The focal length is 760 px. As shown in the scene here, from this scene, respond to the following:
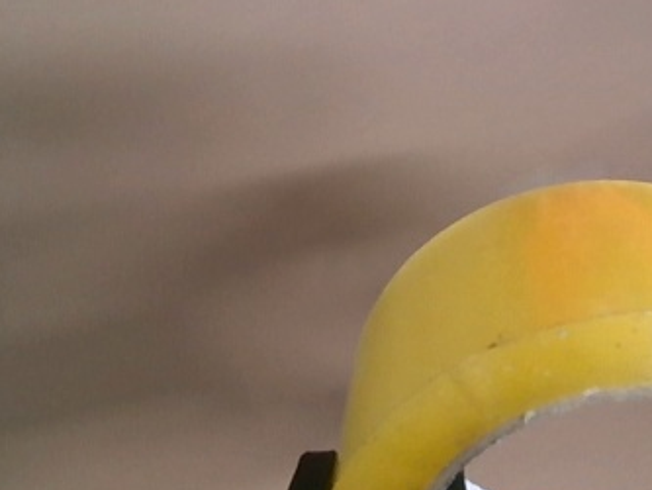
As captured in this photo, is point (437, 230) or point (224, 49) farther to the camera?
point (437, 230)

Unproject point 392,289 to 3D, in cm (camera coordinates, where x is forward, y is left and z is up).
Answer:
(16.8, -1.5, -1.0)

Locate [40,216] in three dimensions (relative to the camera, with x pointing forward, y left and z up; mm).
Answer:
(289, 102, 11)

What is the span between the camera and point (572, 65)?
29.4 cm

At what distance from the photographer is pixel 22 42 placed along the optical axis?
0.27 meters

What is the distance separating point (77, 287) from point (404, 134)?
136 mm

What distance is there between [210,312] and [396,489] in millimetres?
187

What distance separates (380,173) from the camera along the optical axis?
29.9 centimetres

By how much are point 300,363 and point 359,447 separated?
19.2 cm

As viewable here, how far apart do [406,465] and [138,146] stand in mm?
190

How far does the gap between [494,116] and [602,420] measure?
0.526 feet

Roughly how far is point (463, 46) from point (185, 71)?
0.10m

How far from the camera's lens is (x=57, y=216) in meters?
0.29

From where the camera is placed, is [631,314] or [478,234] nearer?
[631,314]

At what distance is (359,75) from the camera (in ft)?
0.94

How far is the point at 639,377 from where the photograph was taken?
0.383 ft

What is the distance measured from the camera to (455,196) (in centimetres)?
30.6

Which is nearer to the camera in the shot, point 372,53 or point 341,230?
point 372,53

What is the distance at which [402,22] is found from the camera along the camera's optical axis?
0.28 m

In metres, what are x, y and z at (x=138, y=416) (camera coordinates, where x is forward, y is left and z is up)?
(0.320, 0.074, -0.068)

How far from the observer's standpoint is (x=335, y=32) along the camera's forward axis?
27.9 cm

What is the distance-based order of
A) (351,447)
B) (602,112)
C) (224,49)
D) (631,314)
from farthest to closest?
(602,112) → (224,49) → (351,447) → (631,314)

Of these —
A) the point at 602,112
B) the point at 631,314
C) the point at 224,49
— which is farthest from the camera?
the point at 602,112
